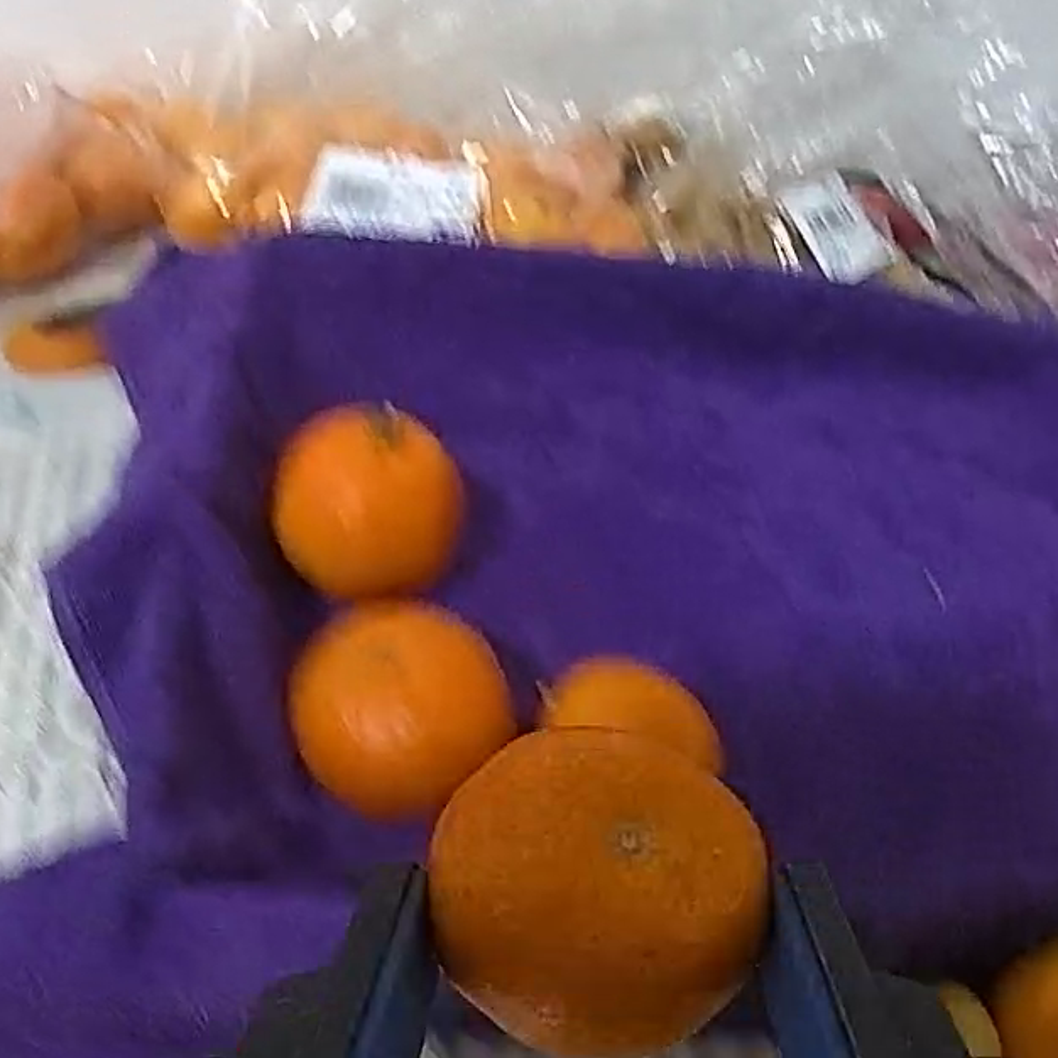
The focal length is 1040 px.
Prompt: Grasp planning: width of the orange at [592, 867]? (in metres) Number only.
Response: 0.038

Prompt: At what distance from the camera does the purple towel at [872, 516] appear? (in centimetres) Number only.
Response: 29.0

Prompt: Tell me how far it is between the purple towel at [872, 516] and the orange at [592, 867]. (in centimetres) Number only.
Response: 20.8

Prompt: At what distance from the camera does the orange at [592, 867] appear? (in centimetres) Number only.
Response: 10.7

